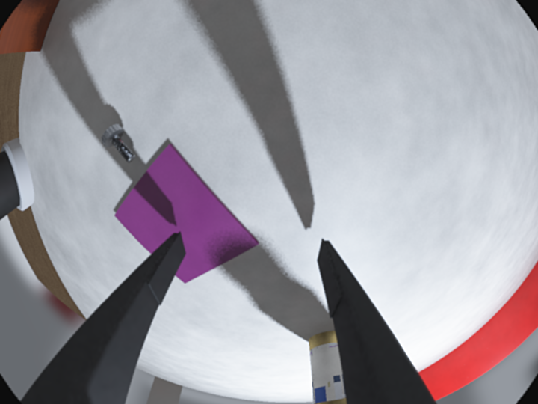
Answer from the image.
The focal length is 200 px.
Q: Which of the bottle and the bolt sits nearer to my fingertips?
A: Should be the bolt.
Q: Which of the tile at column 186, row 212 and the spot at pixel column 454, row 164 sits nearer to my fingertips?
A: Should be the tile at column 186, row 212.
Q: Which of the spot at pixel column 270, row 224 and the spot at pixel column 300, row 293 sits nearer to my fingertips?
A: Should be the spot at pixel column 270, row 224.
